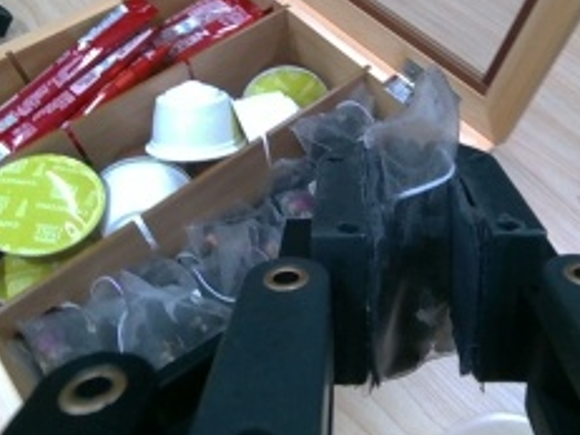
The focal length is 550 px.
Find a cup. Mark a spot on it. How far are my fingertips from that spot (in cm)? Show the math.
Where the fingertips would meet: pixel (398, 180), depth ≈ 11.2 cm
Cup: pixel (194, 124), depth ≈ 27.5 cm
Forward = object depth - fingertip depth = 27.5 - 11.2 = 16.3 cm
Right of the fingertips ≈ -9.0 cm
Down from the fingertips ≈ -1.8 cm
Straight-line distance = sqrt(forward^2 + right^2 + down^2) = sqrt(16.3^2 + (-9.0)^2 + (-1.8)^2) = 18.7 cm
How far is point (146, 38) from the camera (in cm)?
31.0
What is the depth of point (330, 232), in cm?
7.6
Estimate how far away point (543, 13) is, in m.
0.237
